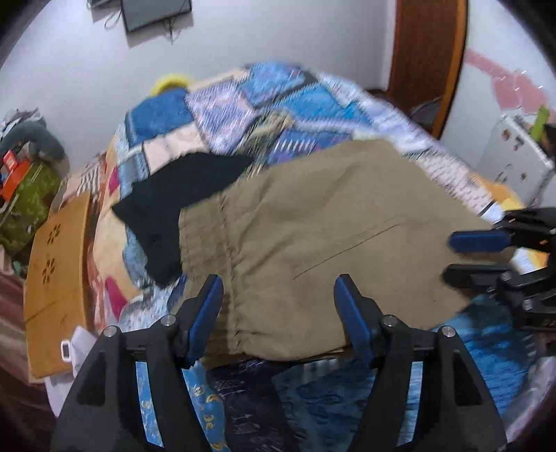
**Question:** Need the closer of the spot at pixel (279,333) and the spot at pixel (121,298) to the camera. Tell me briefly.
**Answer:** The closer one is the spot at pixel (279,333).

**Question:** Which is the more faraway one, the spot at pixel (224,222) or the spot at pixel (411,290)? Tell me briefly.
**Answer:** It would be the spot at pixel (224,222).

**Question:** For this image, is the spot at pixel (281,138) less than 24 cm away from the camera? Reply YES or NO.
**Answer:** NO

**Question:** Along the viewing direction, how far away is the spot at pixel (423,212)? (Unit: cm) Tell me briefly.
**Answer:** Close to 16 cm.

**Question:** Where along the depth axis is the spot at pixel (411,120), counting from the camera? (Unit: cm) Tell me briefly.
**Answer:** Around 149 cm.

**Question:** how far the spot at pixel (423,212) from the spot at pixel (279,333)
(Unit: cm) Tell me briefly.
**Answer:** Approximately 16 cm.

**Question:** Measure the straight-line distance from the spot at pixel (224,222) to the spot at pixel (121,298). (Unit: cm) Tell me briefly.
**Answer:** It comes to 23 cm.

